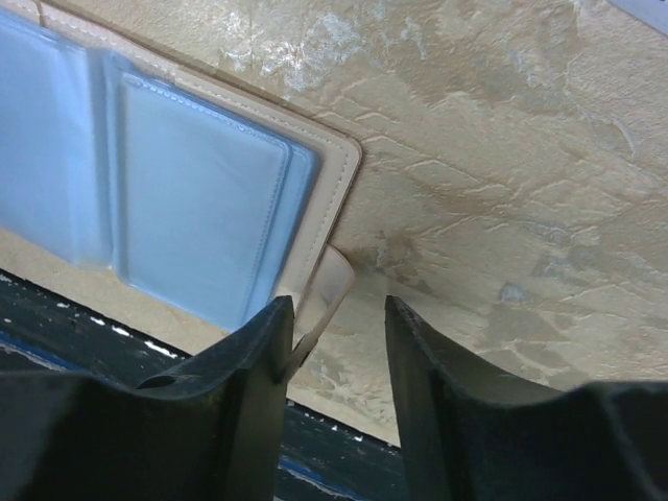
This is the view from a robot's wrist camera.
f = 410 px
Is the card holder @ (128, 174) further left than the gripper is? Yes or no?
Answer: yes
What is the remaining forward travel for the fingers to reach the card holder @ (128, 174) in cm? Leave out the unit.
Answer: 3.7
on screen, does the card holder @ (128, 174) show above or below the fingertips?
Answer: above
